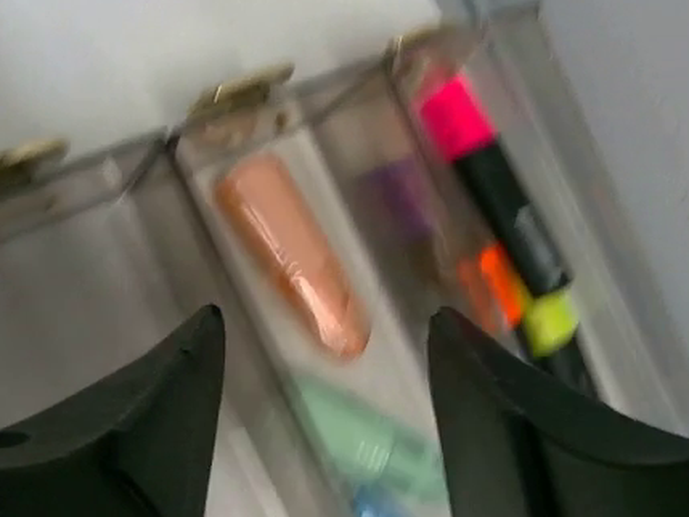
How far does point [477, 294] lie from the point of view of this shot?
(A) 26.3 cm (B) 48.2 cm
A

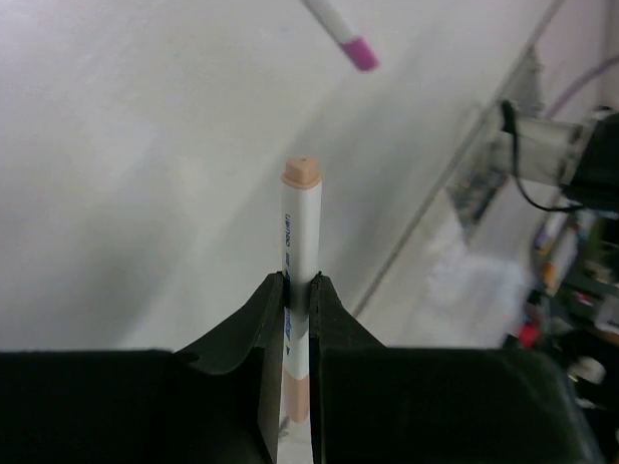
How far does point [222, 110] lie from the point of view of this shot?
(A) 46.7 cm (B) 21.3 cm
B

